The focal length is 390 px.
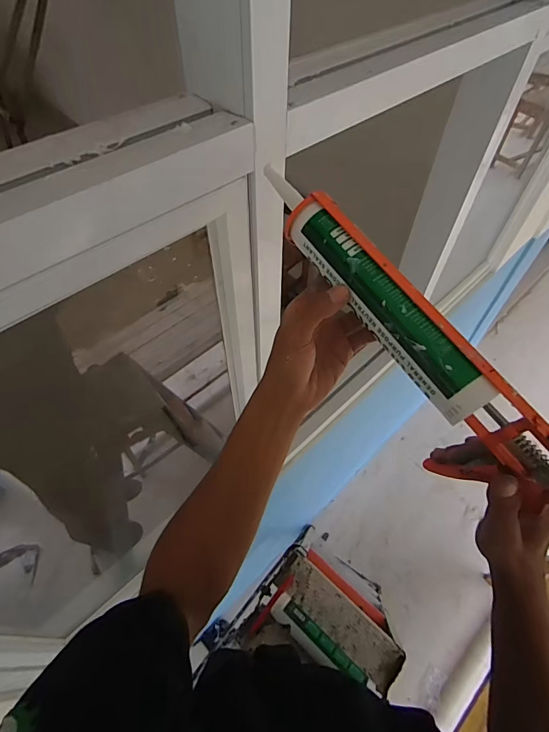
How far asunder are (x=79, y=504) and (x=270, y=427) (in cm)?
96.8

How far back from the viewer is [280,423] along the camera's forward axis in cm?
36.2

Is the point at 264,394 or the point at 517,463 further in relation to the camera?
the point at 264,394

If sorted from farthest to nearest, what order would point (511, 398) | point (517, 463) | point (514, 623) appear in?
point (514, 623) > point (517, 463) > point (511, 398)

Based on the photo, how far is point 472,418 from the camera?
0.31m

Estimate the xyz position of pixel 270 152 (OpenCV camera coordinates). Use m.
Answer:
(-0.004, -0.217, 0.398)

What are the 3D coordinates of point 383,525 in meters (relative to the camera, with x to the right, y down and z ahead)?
(0.570, 0.837, 2.051)

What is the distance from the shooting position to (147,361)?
1862 mm

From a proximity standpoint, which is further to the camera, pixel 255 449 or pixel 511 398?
pixel 255 449

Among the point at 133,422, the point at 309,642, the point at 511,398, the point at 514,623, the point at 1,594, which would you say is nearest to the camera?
the point at 511,398

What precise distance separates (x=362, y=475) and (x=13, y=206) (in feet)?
6.93

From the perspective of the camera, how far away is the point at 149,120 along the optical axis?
0.37 meters

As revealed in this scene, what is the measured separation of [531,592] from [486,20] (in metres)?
0.68

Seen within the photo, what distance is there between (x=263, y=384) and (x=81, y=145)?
259 mm

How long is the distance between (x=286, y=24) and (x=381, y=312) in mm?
256

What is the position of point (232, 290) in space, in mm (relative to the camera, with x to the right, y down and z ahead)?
(-54, -97, 506)

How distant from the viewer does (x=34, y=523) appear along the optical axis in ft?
6.50

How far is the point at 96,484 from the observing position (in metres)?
1.05

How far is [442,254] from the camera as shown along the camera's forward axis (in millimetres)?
1006

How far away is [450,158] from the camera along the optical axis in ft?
2.81

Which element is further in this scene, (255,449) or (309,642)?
(309,642)

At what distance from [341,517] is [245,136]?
202.2cm

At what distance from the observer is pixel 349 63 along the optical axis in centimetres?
47.3
